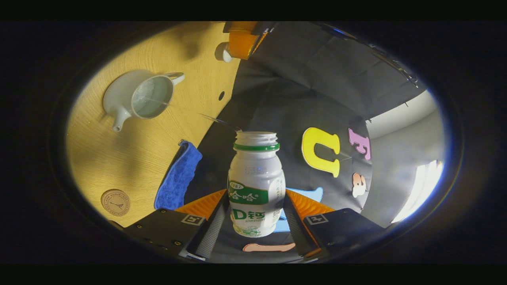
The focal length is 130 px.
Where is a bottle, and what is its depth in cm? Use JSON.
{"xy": [256, 179], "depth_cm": 11.0}
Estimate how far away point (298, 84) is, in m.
0.614
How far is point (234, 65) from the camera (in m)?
0.473
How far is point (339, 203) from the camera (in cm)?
54.6
